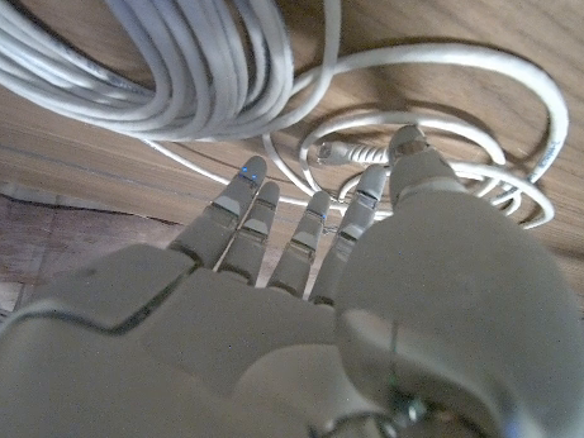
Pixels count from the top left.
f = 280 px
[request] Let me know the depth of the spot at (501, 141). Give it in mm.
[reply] 137 millimetres
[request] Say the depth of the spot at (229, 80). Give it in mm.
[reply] 107 millimetres
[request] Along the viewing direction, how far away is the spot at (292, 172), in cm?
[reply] 21.9 centimetres
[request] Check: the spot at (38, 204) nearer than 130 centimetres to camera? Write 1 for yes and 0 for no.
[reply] 1
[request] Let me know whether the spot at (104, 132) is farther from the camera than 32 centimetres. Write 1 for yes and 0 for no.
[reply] 0
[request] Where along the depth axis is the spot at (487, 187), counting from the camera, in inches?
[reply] 6.6 inches
